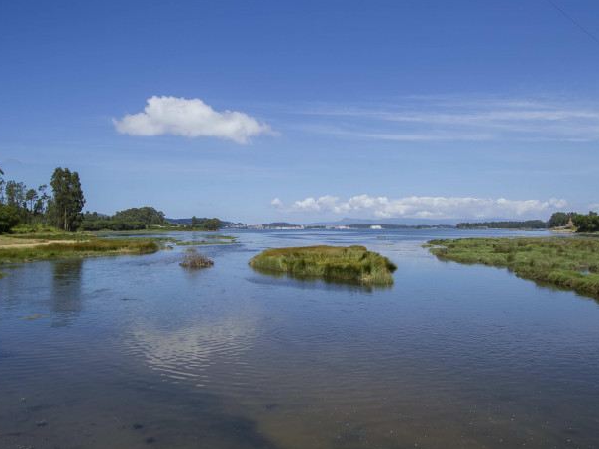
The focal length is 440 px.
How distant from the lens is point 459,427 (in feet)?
31.4

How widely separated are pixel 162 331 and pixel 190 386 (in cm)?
661

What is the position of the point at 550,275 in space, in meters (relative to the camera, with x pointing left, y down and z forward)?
(-19.36, 3.94, 32.57)

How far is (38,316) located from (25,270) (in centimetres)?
2252

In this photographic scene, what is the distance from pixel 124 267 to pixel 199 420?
3760cm

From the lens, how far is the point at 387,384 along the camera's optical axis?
40.3 feet

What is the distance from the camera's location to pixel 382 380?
12.6 meters

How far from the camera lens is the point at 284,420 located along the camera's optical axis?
33.1ft

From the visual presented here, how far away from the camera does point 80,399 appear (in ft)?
38.0

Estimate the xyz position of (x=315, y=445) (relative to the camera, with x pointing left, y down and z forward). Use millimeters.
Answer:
(-334, 4499, 8934)

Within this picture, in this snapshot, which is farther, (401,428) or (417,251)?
(417,251)

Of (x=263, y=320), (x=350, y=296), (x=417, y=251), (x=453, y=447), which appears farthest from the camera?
(x=417, y=251)

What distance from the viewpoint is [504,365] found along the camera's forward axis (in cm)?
1385

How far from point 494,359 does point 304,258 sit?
88.2 ft

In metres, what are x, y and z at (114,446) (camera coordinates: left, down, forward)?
(3.70, 4.47, 9.11)

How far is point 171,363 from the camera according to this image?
1441 centimetres

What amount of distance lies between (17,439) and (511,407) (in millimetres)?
11069

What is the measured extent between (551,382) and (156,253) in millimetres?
57961

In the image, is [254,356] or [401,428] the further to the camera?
[254,356]

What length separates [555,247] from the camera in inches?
2213

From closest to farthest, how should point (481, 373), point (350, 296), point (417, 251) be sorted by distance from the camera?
point (481, 373) < point (350, 296) < point (417, 251)

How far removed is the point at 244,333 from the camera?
1807 cm
